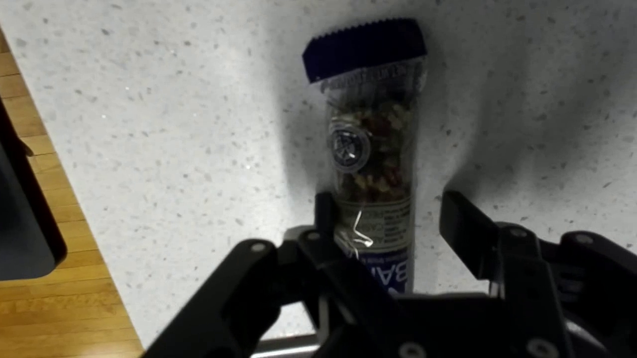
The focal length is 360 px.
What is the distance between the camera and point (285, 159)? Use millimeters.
160
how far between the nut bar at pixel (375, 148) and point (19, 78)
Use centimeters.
127.7
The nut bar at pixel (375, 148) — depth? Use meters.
0.138
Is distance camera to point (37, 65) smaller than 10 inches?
Yes.
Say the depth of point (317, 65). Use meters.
0.137
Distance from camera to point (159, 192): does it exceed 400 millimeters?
No.
